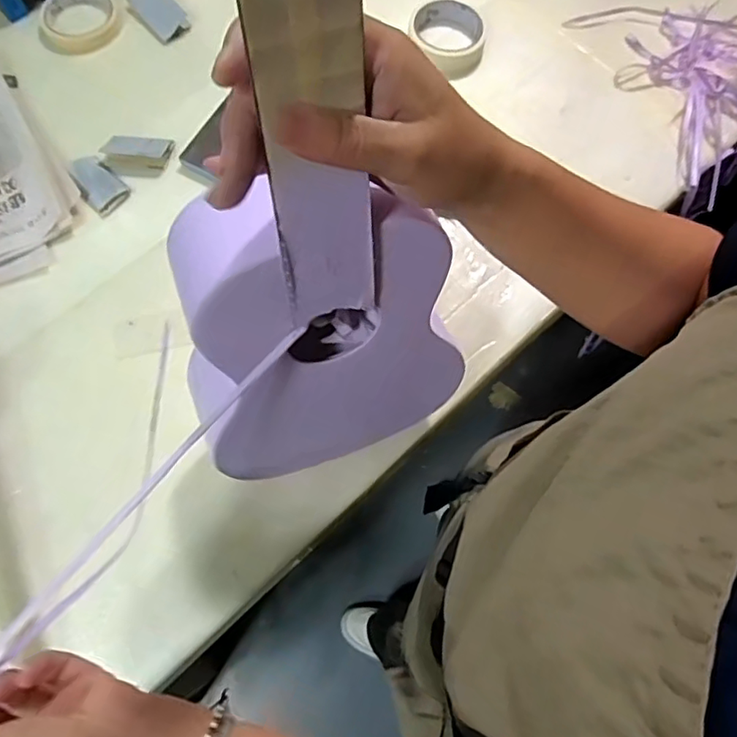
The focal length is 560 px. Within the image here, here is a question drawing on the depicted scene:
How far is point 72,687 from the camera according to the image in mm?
304

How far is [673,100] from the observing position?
638mm

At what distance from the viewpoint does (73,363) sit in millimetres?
538

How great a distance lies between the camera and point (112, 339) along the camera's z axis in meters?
0.546

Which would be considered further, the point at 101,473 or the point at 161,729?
the point at 101,473

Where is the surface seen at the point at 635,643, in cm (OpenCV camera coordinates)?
(7.4, 7.6, 15.7)

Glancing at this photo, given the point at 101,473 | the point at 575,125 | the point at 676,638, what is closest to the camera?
the point at 676,638

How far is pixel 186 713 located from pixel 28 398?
374 mm

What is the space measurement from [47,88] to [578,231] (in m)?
0.641

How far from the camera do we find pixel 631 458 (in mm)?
197

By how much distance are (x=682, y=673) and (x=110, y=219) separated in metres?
0.608

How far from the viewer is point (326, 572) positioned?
112.4cm

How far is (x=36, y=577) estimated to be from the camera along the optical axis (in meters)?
0.452

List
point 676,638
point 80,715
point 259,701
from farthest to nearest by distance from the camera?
1. point 259,701
2. point 80,715
3. point 676,638

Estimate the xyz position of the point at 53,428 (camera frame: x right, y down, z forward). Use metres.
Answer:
(-0.288, 0.055, 0.517)

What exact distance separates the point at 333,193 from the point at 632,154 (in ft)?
1.689

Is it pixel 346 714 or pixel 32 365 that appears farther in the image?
pixel 346 714

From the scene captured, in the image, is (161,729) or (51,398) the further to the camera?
(51,398)

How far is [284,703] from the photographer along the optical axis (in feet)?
3.536

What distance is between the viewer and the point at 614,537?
18.2 centimetres

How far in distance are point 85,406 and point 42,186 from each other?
0.798ft

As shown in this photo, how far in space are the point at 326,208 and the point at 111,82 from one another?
1.849 ft

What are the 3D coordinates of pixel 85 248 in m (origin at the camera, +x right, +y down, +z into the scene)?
(-0.286, -0.122, 0.572)
